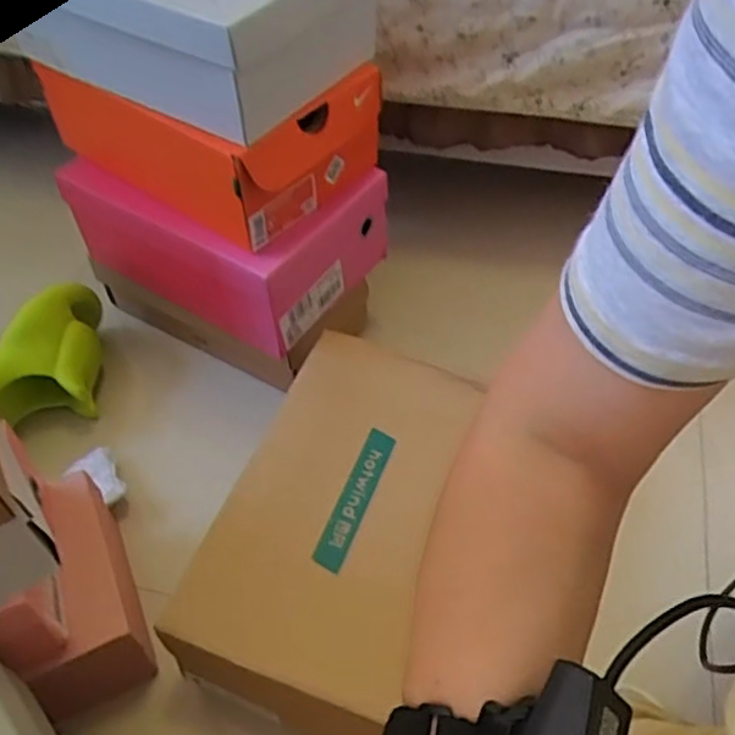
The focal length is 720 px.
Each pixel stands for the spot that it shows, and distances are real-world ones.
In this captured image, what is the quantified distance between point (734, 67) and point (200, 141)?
0.477 metres

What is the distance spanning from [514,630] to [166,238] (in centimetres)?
52.9

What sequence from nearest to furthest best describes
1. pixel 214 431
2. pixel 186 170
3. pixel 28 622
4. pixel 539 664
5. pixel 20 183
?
pixel 539 664, pixel 28 622, pixel 186 170, pixel 214 431, pixel 20 183

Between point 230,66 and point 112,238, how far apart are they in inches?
11.38

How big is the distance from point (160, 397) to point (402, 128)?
0.424 meters

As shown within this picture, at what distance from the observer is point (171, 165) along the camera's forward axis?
63.2cm

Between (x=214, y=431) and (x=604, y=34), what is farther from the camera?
(x=214, y=431)

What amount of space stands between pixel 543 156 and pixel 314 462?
488 mm

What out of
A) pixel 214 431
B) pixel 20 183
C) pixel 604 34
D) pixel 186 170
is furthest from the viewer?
pixel 20 183

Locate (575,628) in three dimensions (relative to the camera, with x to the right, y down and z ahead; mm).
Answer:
(85, 106, 293)

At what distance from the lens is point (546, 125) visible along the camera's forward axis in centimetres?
81.3

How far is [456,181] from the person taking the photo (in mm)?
946

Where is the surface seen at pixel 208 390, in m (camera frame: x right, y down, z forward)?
(-0.189, 0.027, 0.848)

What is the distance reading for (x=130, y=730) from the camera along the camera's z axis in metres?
0.605

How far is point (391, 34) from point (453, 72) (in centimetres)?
8.0

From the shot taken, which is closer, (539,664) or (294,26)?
(539,664)

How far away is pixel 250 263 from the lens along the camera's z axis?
65.4cm

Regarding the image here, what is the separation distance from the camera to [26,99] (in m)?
0.974

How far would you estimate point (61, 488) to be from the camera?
634 mm

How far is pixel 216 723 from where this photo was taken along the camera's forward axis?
0.600m

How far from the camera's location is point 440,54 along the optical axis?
2.547ft

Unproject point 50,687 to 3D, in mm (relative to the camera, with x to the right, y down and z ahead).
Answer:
(-263, 266, 595)
